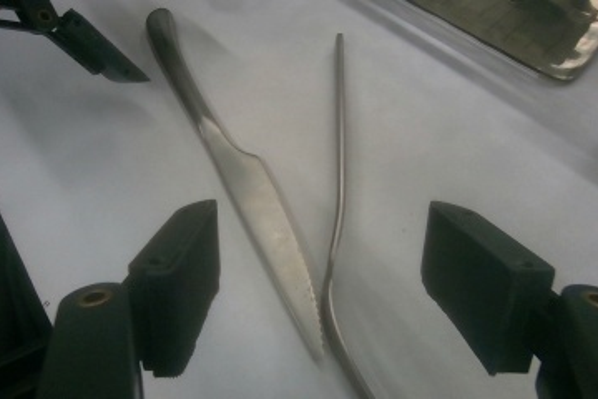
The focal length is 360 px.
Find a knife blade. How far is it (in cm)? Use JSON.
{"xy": [241, 167], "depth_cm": 18.3}
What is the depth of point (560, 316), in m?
0.061
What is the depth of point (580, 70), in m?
0.176
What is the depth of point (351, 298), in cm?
15.0
